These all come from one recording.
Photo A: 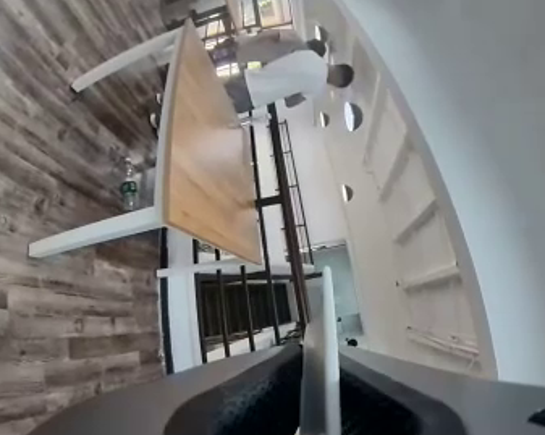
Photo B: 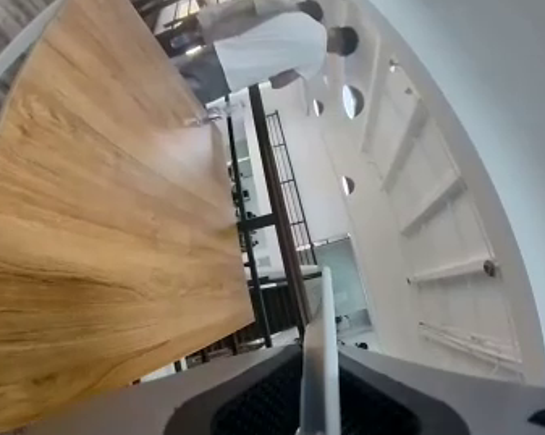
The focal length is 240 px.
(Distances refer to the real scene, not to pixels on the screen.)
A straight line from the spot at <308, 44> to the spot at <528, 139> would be 1.46 m long.
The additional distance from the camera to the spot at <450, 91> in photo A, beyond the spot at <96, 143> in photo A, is 0.55 m.
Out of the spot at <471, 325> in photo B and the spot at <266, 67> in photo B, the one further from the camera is the spot at <471, 325> in photo B.
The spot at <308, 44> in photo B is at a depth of 1.16 m.
